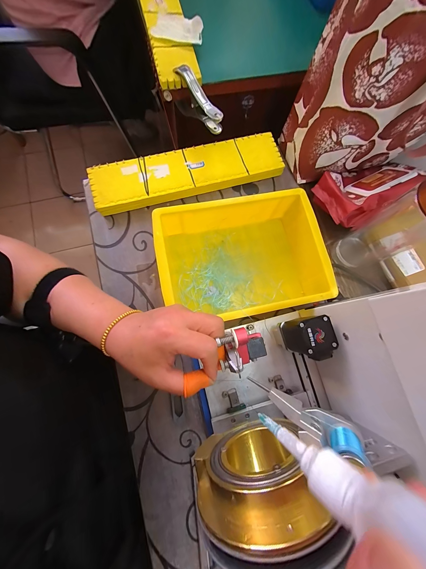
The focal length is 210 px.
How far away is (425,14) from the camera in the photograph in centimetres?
20.6

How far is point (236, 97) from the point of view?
1.390 feet

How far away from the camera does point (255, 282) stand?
361mm

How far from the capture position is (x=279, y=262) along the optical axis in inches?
14.86

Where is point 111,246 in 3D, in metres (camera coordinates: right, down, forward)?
(-0.178, -0.067, 0.369)

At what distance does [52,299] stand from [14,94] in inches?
35.69

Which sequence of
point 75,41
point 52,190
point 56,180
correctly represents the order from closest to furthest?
point 75,41 < point 56,180 < point 52,190

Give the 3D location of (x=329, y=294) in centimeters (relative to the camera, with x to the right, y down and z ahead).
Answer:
(16.6, 1.5, 29.8)

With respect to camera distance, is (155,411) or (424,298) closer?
(424,298)

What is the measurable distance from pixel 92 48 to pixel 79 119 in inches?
10.12

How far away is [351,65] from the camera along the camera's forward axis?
0.874ft

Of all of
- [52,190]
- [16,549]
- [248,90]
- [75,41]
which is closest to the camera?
[16,549]

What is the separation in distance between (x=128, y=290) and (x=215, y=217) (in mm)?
189

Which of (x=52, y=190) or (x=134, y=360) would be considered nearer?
(x=134, y=360)

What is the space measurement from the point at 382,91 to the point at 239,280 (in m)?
0.307

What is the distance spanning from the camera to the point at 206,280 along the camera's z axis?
35.4 cm

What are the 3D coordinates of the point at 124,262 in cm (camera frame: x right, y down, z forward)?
(-15.3, -3.7, 36.4)

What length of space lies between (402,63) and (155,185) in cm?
35.4

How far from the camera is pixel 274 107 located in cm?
45.2

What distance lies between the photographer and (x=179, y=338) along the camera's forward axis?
193mm

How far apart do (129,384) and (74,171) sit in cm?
137.8

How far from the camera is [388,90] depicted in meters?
0.264

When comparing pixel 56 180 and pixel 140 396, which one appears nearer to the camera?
pixel 140 396
